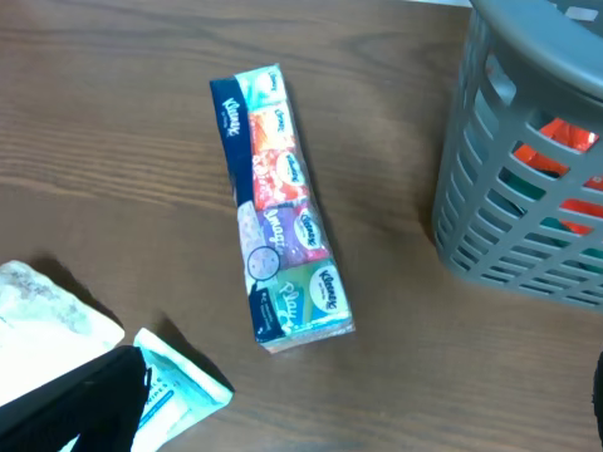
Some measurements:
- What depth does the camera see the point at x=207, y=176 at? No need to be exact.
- 0.43 metres
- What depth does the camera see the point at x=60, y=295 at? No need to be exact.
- 0.36 metres
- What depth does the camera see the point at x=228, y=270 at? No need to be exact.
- 0.38 metres
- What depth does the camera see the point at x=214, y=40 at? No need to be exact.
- 0.52 metres
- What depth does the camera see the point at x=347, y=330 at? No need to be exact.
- 0.34 metres
